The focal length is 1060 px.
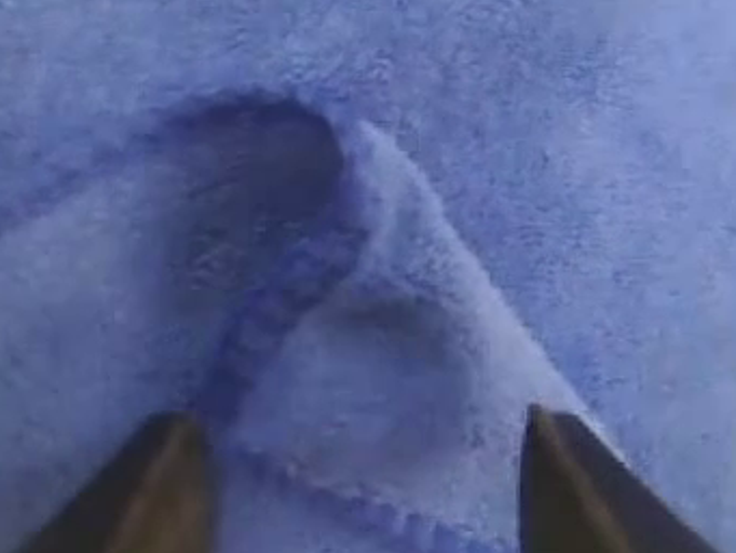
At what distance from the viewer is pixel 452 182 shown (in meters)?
0.140

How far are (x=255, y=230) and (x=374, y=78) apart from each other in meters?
0.024

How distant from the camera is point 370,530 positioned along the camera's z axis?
14.1 centimetres

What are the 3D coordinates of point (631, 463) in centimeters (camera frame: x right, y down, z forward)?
(2.5, 1.8, 10.3)

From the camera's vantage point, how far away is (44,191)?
0.118m

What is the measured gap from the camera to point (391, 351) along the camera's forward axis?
0.136m

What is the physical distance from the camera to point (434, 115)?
0.137 meters

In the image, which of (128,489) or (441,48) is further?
(441,48)

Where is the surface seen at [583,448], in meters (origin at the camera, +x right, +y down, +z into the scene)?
(0.022, 0.017, 0.110)

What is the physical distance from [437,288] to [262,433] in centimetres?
2.9

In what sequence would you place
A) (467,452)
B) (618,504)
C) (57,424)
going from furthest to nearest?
1. (467,452)
2. (57,424)
3. (618,504)

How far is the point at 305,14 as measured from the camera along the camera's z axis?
12.8cm

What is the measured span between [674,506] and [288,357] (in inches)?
2.06

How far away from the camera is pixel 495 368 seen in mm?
143

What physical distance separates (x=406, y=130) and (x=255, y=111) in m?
0.021

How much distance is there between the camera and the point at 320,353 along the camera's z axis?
0.436 ft

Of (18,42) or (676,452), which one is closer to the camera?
(18,42)

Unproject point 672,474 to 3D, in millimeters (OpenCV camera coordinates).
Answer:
(45, 29, 161)

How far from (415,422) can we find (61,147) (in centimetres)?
5.7

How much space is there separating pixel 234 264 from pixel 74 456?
29 millimetres

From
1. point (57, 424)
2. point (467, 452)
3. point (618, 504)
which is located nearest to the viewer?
point (618, 504)

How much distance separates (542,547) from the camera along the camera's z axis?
0.421 ft

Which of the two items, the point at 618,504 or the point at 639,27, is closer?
the point at 618,504
